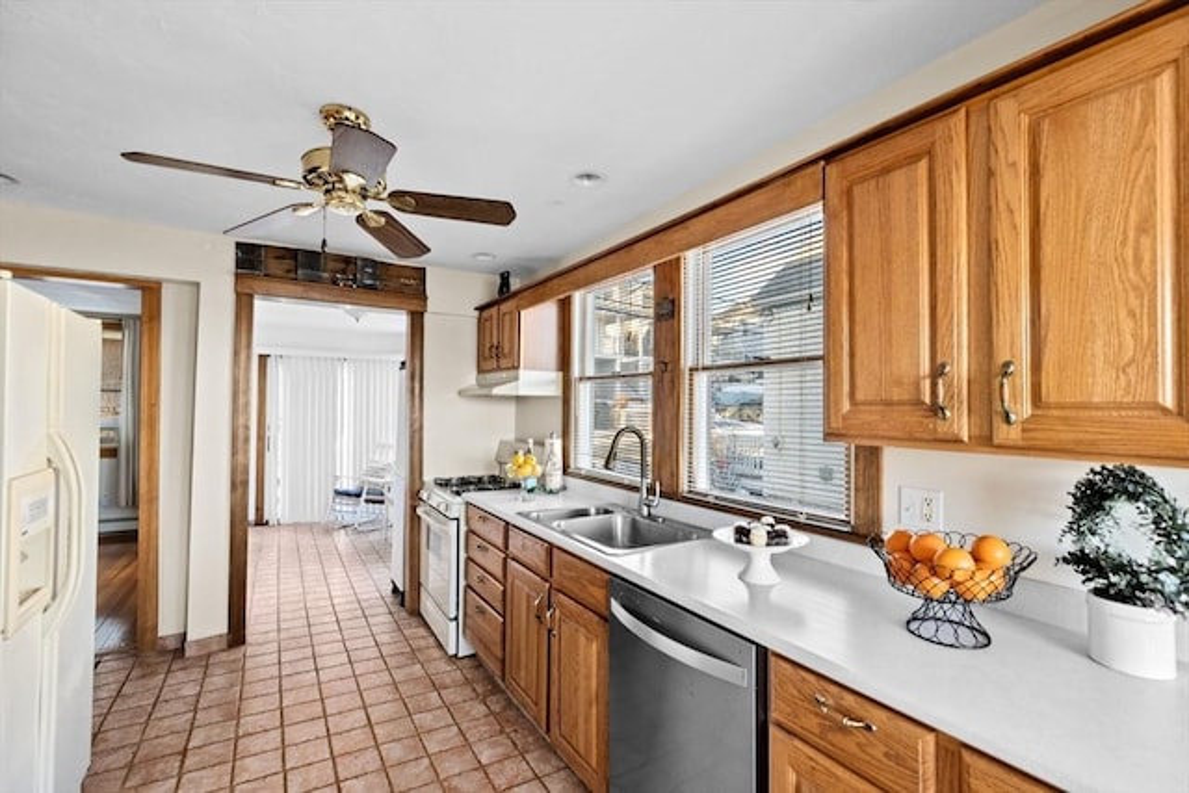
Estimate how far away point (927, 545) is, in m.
1.259
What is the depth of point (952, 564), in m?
1.186
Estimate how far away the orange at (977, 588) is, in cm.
119.3
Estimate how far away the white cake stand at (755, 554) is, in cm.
159.3
